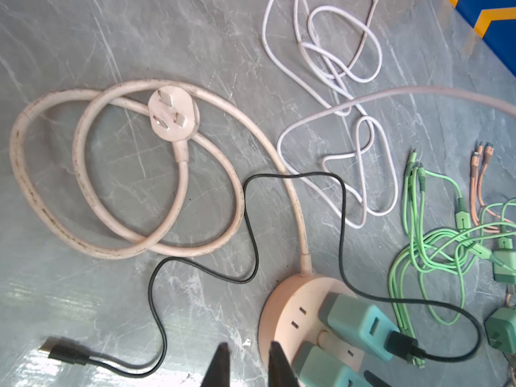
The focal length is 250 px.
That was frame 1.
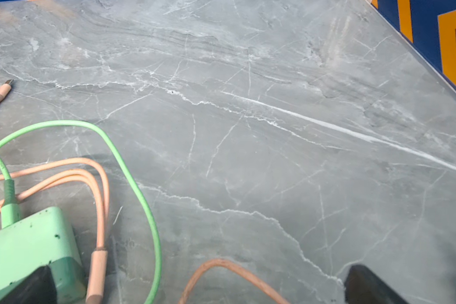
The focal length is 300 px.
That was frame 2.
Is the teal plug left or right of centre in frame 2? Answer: Left.
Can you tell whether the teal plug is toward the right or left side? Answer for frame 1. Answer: Right.
